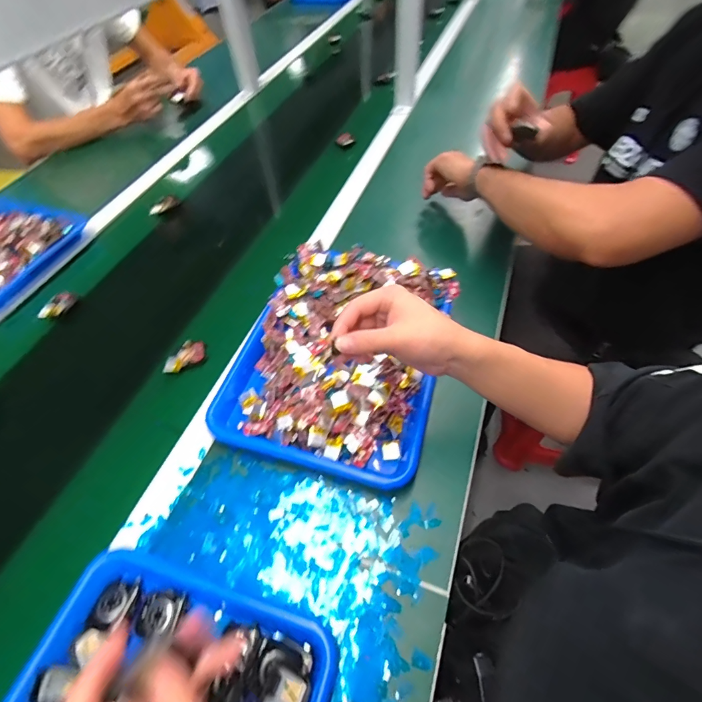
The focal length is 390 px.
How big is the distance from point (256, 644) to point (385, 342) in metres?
0.293

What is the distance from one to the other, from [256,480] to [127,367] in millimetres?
723

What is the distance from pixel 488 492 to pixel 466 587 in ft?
2.211

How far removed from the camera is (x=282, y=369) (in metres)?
0.491

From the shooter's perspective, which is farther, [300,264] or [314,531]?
[300,264]

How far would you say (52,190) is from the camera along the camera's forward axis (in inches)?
32.83

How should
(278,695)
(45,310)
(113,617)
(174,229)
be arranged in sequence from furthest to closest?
(174,229) > (45,310) > (113,617) > (278,695)

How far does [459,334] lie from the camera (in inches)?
14.26

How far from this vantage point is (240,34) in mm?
971

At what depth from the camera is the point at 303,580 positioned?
38.4 cm

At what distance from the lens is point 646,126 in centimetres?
59.8

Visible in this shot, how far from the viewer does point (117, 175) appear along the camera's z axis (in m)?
0.896

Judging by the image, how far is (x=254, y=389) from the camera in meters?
0.493

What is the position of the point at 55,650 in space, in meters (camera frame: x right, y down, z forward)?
(-0.249, 0.252, 0.332)

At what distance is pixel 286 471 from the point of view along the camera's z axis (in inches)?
17.72

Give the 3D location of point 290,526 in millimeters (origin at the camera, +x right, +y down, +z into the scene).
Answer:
(-63, 185, 416)

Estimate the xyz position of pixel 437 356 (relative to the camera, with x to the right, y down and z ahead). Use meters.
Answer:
(0.080, 0.005, 0.365)

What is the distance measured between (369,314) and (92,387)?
34.56 inches

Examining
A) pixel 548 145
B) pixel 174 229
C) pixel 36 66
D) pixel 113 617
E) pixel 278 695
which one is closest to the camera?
pixel 278 695

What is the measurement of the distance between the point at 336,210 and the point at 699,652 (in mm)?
1045

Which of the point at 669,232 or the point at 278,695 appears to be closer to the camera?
the point at 278,695

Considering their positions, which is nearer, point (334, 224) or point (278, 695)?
point (278, 695)

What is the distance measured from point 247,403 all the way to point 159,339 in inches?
25.18
